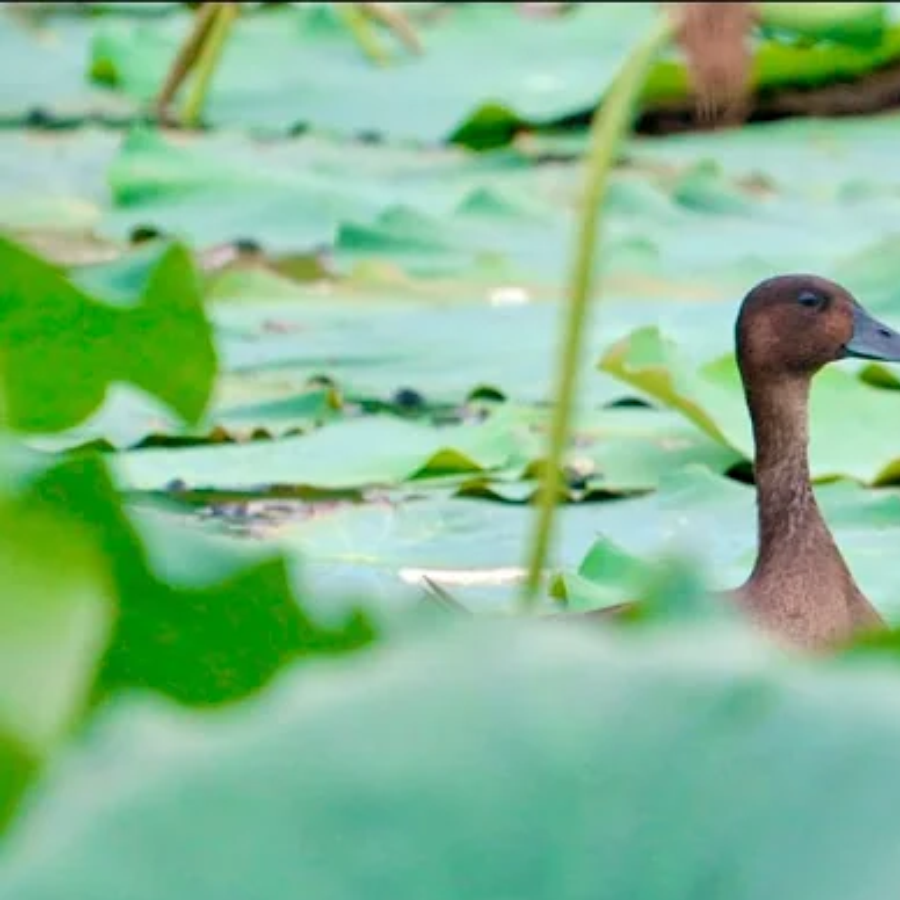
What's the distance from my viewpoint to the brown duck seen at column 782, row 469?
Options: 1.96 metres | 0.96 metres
1.96 metres
